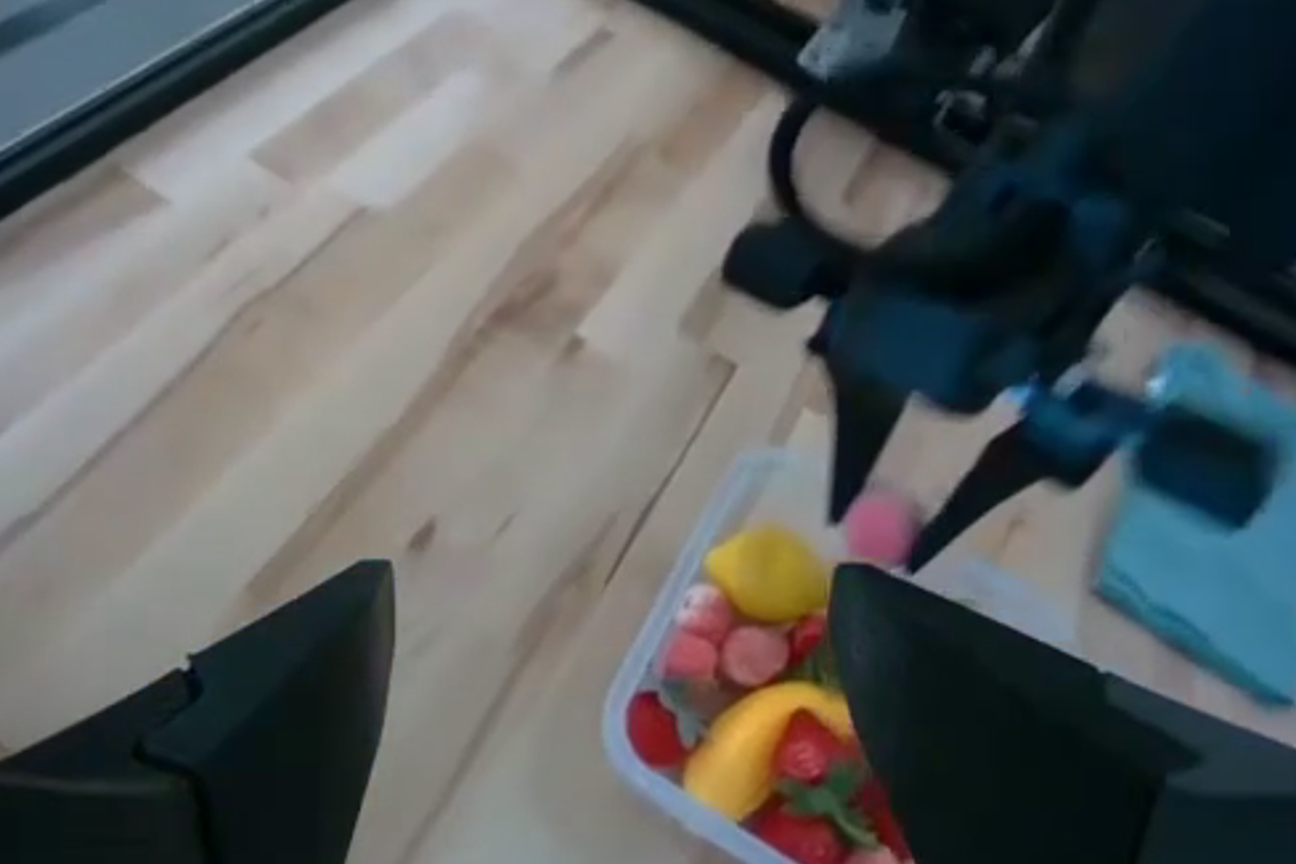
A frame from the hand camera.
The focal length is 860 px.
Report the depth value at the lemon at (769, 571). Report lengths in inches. It's roughly 15 in from the lens.
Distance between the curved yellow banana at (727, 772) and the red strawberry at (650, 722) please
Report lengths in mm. About 37 mm.
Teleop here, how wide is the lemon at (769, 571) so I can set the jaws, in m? Around 0.05 m across.
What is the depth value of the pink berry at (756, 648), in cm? About 38 cm.
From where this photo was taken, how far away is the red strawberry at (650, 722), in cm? 36 cm or so.
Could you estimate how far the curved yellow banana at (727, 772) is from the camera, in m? That's 0.34 m.
